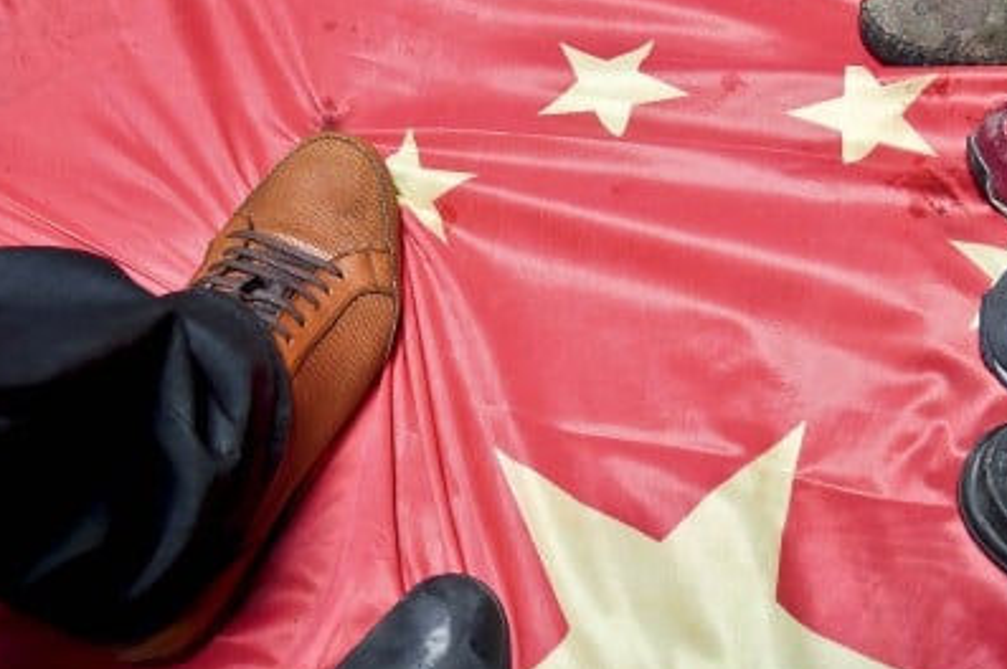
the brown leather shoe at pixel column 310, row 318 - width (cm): 12
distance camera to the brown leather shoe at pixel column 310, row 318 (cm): 86
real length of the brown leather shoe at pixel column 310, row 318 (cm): 30
